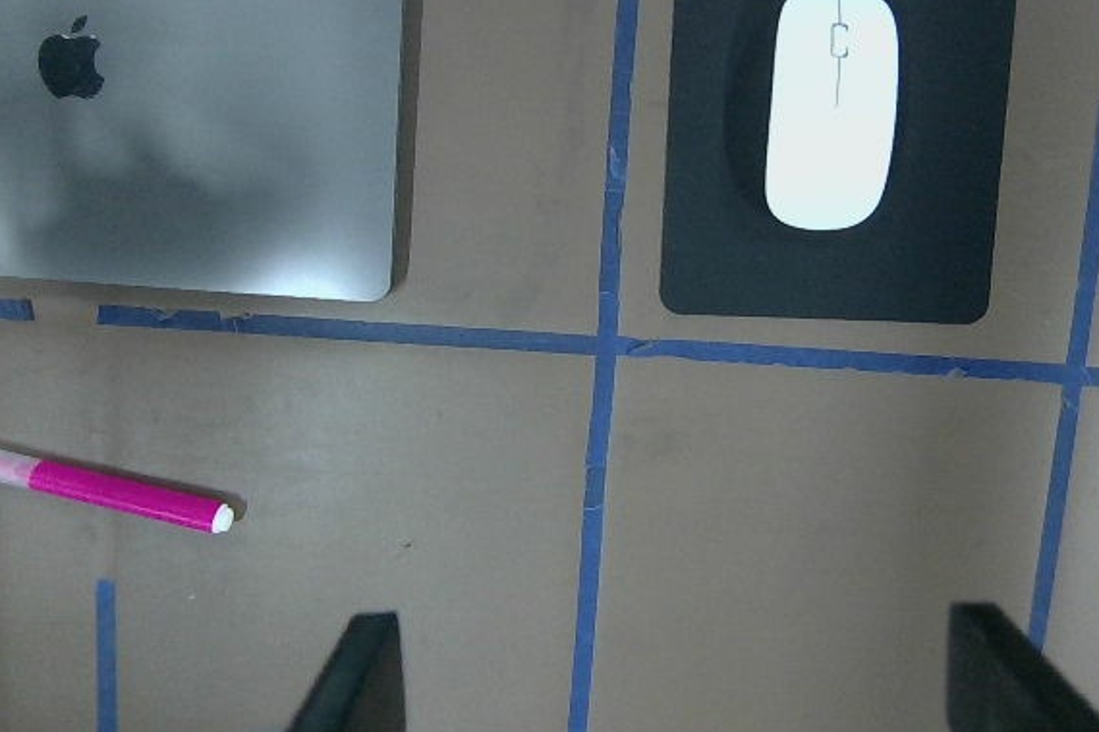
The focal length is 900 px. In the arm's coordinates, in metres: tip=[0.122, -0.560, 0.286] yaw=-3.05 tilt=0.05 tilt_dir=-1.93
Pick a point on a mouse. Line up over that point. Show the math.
Mouse: pixel (837, 39)
Spot straight below the gripper: (616, 382)
Gap right in the picture ~ 0.103 m
Gap up in the picture ~ 0.160 m
Picture right, in the arm's axes = (cos(yaw), sin(yaw)) = (cos(-3.05), sin(-3.05)) = (-0.996, -0.091)
Picture up, in the arm's axes = (-sin(yaw), cos(yaw)) = (0.091, -0.996)
Move = gap right * picture right + gap up * picture up = 0.103 * (-0.996, -0.091) + 0.160 * (0.091, -0.996) = (-0.088, -0.169) m
New position = tip + move = (0.122, -0.560) + (-0.088, -0.169) = (0.034, -0.729) m
Length of the move = sqrt((-0.088)**2 + (-0.169)**2) = 0.191 m
Already lined up (within 0.02 m)? 0.191 >= 0.02, so no
